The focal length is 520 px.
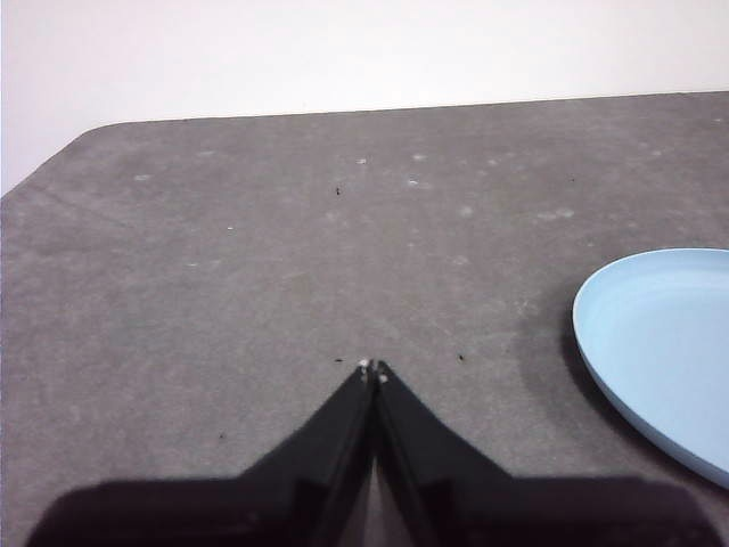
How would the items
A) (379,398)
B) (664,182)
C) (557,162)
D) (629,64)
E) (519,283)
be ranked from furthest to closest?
1. (629,64)
2. (557,162)
3. (664,182)
4. (519,283)
5. (379,398)

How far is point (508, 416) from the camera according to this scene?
0.27m

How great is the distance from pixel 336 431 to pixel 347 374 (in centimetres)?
21.1

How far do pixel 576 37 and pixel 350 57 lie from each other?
1.041 ft

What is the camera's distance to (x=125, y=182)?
55.4 centimetres

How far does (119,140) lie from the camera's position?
677 millimetres

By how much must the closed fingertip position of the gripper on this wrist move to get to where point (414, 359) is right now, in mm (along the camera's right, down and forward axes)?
(24, 24, 177)

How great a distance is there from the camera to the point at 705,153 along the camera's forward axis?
574 mm

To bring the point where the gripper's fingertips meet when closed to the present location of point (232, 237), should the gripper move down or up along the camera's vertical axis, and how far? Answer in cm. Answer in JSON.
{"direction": "up", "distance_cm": 5.9}

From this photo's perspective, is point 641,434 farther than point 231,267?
No

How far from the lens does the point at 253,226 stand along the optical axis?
0.46 m

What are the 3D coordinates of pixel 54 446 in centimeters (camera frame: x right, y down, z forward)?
(-16.2, 8.7, 26.4)

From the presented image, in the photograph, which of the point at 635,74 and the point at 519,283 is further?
the point at 635,74

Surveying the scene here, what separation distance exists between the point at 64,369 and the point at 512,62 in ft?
2.22

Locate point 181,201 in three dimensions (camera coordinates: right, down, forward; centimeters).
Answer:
(-18.9, -7.2, 51.2)

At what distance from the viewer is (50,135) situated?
0.75 metres

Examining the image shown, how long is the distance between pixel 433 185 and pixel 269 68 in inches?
13.55

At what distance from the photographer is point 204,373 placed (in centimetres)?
30.5

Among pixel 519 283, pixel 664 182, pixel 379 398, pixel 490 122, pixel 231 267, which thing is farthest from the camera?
pixel 490 122

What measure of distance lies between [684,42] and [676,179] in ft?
1.16

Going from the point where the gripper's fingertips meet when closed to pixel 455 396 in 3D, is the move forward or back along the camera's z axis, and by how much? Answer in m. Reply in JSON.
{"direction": "forward", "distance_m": 0.152}

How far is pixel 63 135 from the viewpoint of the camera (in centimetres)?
75.0

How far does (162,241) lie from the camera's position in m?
0.44

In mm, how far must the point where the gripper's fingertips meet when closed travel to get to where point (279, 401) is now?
166

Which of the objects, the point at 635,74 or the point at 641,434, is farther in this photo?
the point at 635,74

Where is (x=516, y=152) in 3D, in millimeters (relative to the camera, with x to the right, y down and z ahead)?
(165, -141, 597)

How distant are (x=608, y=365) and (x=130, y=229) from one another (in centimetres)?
39.9
